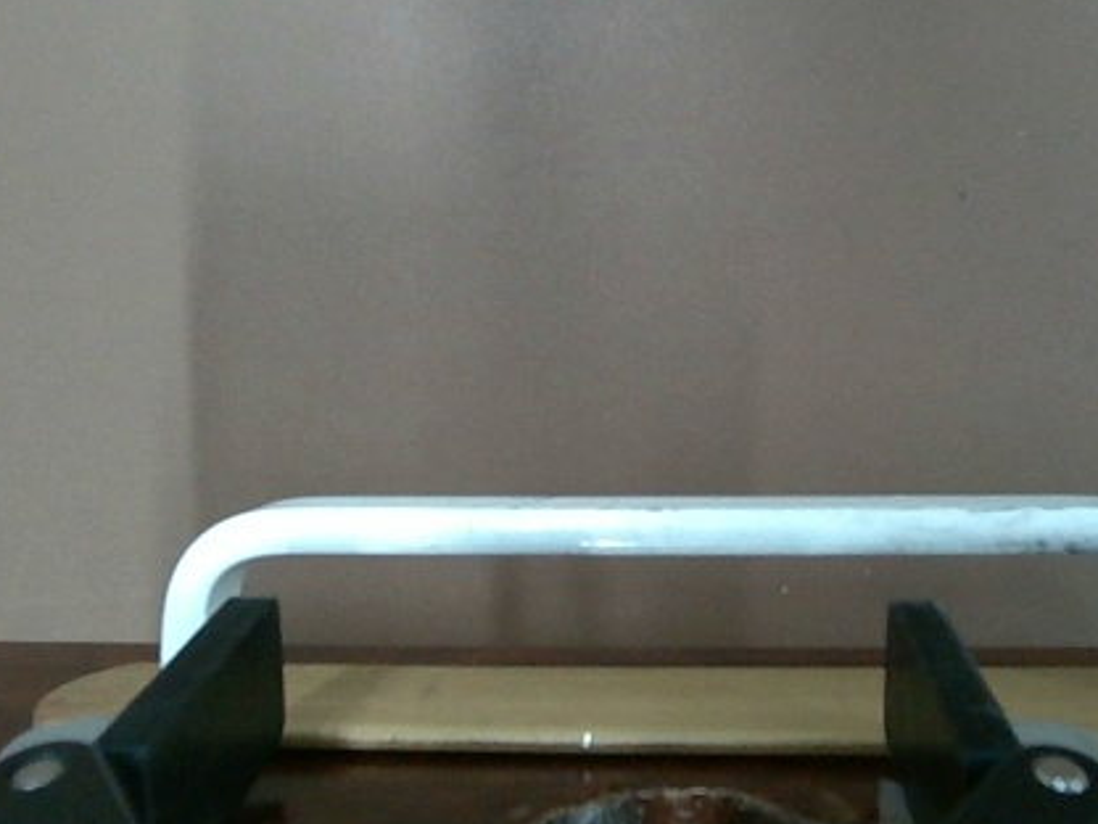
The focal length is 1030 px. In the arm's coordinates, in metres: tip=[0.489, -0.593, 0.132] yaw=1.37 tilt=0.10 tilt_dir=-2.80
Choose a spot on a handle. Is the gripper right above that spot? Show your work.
Handle: pixel (695, 526)
Spot straight below the gripper: (587, 651)
Gap right in the image ≈ 0.018 m
Gap up in the image ≈ 0.021 m
Image right, in the arm's axes = (cos(yaw), sin(yaw)) = (cos(1.37), sin(1.37)) = (0.199, 0.980)
Image up, in the arm's axes = (-sin(yaw), cos(yaw)) = (-0.980, 0.199)
Move = gap right * image right + gap up * image up = 0.018 * (0.199, 0.980) + 0.021 * (-0.980, 0.199) = (-0.017, 0.022) m
Target = tip + move = (0.489, -0.593) + (-0.017, 0.022) = (0.472, -0.571) m
Length of the move = sqrt((-0.017)^2 + 0.022^2) = 0.028 m
Lined up (within 0.02 m)? 0.028 >= 0.02, so no
